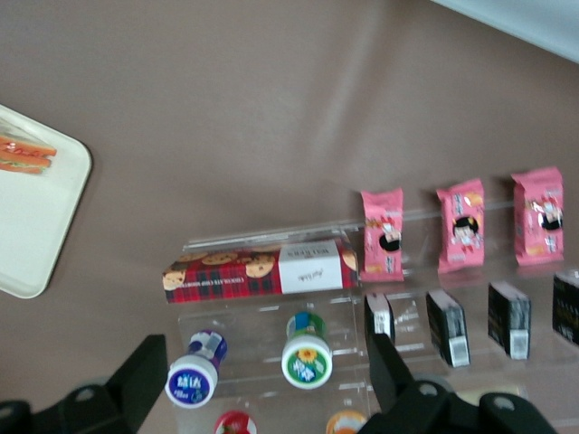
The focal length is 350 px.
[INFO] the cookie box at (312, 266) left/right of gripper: right
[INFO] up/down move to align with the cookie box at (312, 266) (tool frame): down by 1.5 inches
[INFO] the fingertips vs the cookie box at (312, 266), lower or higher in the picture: lower
